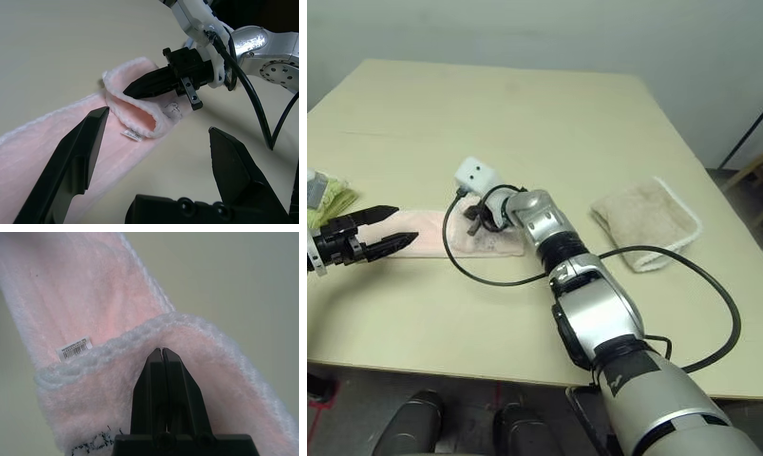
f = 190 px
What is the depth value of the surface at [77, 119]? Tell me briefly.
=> 24.8cm or so.
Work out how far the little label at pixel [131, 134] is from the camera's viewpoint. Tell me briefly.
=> 25.3cm or so.
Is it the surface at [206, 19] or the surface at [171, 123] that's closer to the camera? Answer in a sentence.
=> The surface at [206, 19] is in front.
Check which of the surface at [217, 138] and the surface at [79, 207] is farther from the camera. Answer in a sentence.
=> The surface at [79, 207] is the more distant one.
